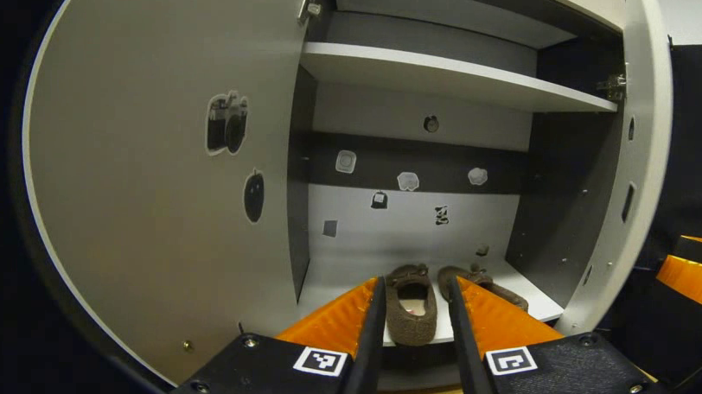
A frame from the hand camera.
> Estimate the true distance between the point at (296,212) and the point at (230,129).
Roughly 333 millimeters
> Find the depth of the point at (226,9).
Roughly 98 millimeters
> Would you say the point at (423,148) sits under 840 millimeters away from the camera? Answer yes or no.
Yes
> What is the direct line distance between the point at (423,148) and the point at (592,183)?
Roughly 347 millimeters
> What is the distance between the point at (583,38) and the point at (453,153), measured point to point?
Roughly 398 millimeters
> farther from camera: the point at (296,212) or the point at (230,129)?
The point at (296,212)
